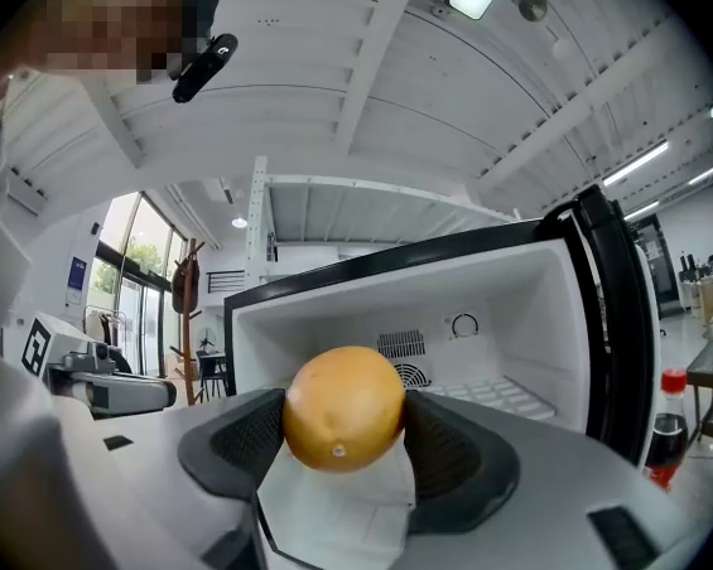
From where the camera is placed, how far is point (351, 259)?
18.2cm

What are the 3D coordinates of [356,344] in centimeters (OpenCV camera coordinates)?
(0.1, 12.1, 37.4)

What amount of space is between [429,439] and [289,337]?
293 mm

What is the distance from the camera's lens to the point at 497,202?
96.33 inches

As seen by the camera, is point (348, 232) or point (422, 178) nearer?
point (348, 232)

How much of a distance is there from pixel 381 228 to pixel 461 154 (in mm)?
1556

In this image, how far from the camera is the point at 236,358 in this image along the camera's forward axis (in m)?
0.215

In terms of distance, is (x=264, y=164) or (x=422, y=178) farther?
(x=422, y=178)

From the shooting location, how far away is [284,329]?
0.307 metres

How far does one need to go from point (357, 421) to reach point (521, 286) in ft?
0.786

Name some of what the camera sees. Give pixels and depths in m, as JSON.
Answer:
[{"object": "orange", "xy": [345, 407], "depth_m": 0.072}]

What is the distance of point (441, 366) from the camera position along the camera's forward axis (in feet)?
1.022

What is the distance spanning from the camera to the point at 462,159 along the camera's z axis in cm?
186.1

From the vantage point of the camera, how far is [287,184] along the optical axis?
0.749 metres

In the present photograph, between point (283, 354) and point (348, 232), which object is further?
point (348, 232)

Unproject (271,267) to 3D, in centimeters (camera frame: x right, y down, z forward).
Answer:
(-29.0, -6.1, 61.8)

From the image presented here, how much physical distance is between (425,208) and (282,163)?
124.6cm

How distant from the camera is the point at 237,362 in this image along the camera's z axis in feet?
0.703
